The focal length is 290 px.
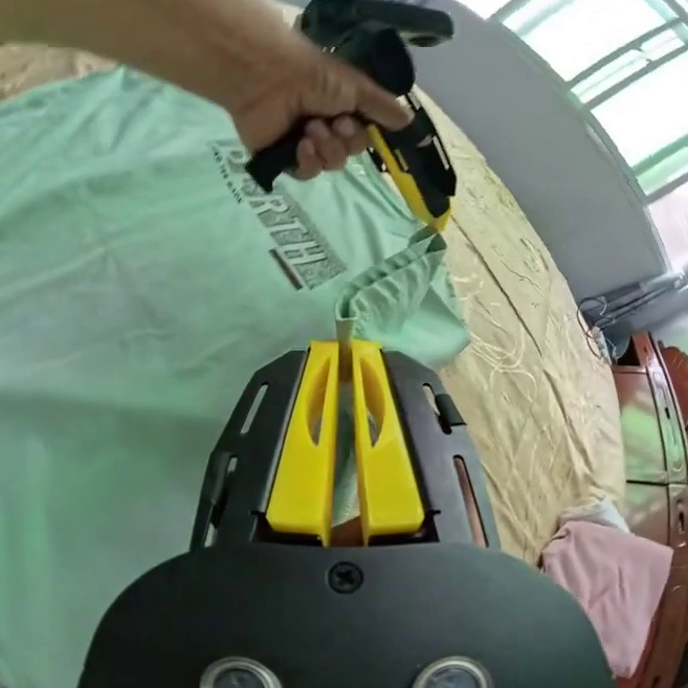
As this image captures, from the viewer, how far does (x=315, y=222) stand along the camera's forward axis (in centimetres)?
30.0

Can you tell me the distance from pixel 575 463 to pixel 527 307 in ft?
1.251

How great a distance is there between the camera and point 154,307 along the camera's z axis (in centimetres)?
17.9

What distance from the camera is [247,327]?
216 millimetres

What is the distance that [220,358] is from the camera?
0.194 meters

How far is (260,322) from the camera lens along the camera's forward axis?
0.736 ft

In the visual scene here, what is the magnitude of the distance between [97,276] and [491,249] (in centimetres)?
66.3

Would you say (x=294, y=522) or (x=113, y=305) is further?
(x=113, y=305)

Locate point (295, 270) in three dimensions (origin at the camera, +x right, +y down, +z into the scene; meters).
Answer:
(-0.045, -0.068, 0.264)

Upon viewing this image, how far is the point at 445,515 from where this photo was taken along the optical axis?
0.190 ft

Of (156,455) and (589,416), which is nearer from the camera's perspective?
(156,455)

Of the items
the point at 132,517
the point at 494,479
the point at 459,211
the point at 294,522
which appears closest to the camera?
the point at 294,522

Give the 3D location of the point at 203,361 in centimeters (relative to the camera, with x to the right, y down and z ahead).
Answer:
(-9.6, 1.1, 18.6)

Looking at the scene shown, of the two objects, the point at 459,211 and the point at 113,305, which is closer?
the point at 113,305

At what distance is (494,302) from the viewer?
0.476 meters

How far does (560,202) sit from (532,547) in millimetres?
1842

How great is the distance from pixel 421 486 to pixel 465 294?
41.3 centimetres

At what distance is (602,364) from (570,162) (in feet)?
3.921

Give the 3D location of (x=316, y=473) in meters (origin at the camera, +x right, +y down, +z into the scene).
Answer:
(-0.007, 0.033, 0.069)

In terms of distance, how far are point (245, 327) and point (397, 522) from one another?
18.8 cm

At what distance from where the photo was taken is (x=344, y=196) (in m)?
0.342

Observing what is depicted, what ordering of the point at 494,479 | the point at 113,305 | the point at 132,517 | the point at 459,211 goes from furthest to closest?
the point at 459,211
the point at 494,479
the point at 113,305
the point at 132,517

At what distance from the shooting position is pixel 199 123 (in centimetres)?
24.8
